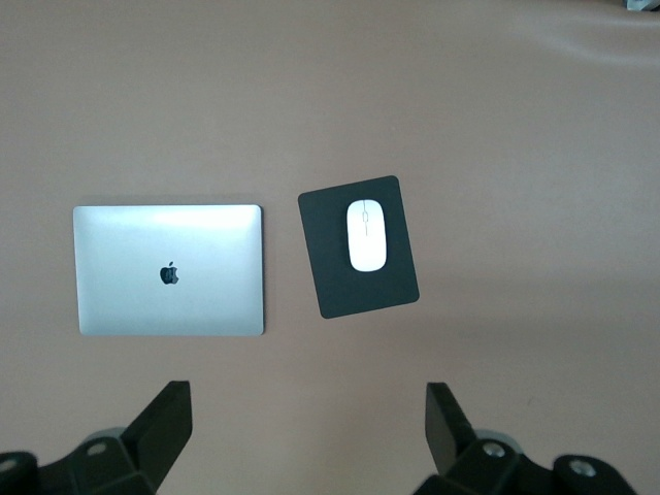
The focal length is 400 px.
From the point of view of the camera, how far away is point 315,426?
669 mm

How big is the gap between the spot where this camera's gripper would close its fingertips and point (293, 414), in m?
0.548

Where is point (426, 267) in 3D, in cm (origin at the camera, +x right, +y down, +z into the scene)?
(15.2, 2.5, 65.1)

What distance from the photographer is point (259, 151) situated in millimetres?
639

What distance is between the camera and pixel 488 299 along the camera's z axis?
2.145 ft

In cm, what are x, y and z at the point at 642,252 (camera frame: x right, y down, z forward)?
(50.7, 0.0, 64.8)

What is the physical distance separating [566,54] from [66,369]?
0.964 meters

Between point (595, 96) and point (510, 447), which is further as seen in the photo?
point (595, 96)

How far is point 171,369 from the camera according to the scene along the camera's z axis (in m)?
0.662

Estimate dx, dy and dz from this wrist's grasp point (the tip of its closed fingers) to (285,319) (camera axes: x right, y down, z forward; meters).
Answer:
(-0.069, 0.048, 0.492)

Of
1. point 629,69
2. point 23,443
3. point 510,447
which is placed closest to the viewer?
point 510,447

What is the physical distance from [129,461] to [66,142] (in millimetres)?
696

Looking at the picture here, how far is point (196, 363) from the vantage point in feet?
2.171

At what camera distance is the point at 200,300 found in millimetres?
648

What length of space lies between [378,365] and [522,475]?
57.8 centimetres

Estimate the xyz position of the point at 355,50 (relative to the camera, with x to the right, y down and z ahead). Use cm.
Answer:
(3.5, -31.9, 62.8)

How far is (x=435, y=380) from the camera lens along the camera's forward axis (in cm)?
66.3

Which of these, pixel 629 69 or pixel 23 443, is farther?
pixel 23 443

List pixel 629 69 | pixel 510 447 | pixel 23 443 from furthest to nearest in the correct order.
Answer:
pixel 23 443
pixel 629 69
pixel 510 447

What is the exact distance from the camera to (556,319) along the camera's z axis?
0.656 meters

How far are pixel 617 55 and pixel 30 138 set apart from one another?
94.6 cm

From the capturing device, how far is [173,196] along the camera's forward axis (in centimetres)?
64.4

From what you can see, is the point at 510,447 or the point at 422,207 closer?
the point at 510,447

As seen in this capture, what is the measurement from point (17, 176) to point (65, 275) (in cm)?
17.6

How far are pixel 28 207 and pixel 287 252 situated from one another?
1.405ft

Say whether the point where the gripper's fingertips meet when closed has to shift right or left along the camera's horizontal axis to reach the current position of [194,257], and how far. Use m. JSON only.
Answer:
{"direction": "left", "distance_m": 0.213}

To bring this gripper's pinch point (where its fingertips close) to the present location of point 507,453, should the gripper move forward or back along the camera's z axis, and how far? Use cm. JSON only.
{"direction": "back", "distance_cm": 6.1}
